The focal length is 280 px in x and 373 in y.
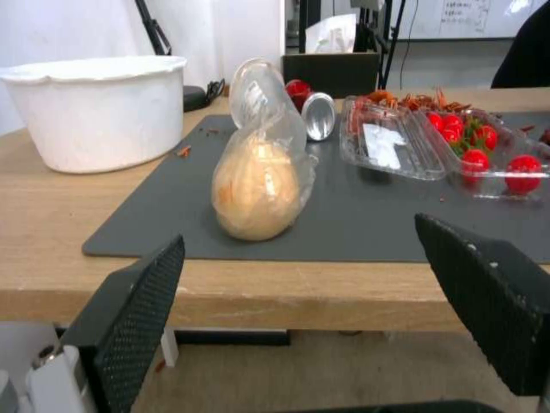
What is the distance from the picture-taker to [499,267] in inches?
3.04

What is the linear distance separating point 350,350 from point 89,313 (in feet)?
3.92

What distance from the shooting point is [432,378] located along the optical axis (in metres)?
1.04

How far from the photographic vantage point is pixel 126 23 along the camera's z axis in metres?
0.73

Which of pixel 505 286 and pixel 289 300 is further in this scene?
pixel 289 300

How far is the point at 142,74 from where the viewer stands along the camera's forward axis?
1.076ft

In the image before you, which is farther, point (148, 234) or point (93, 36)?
point (93, 36)

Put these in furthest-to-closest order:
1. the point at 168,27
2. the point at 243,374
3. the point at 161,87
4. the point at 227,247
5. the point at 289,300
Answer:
1. the point at 243,374
2. the point at 168,27
3. the point at 161,87
4. the point at 227,247
5. the point at 289,300

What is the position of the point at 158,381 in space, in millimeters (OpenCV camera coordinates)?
(-442, 491, 1057)

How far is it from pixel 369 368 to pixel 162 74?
106.6 cm

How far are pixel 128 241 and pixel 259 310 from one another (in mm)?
129

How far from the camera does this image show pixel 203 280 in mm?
200

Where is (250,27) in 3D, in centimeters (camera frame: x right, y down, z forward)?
(-5.9, -33.9, 69.3)

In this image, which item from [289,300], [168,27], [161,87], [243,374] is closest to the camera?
[289,300]

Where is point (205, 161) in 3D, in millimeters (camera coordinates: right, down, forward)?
(-93, -49, 379)

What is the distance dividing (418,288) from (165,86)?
0.34 m

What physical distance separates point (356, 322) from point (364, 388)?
3.213 ft

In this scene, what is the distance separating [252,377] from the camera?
1.06 metres

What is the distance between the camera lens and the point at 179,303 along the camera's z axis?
0.19 meters

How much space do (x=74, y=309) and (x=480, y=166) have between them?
1.159 ft

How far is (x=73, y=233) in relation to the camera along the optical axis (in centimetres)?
25.5

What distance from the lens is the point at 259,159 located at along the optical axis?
0.22 metres

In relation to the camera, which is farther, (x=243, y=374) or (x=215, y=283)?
(x=243, y=374)
